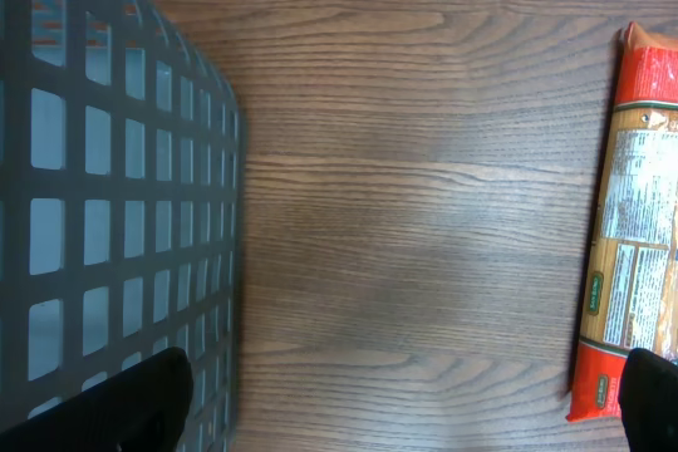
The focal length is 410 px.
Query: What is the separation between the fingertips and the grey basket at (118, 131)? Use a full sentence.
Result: From the end effector fingertips to the grey basket it is 18.0 cm.
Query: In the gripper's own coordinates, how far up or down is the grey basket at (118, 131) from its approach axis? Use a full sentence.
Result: The gripper's vertical error to the grey basket at (118, 131), expressed in its own frame, is 2.9 cm up.
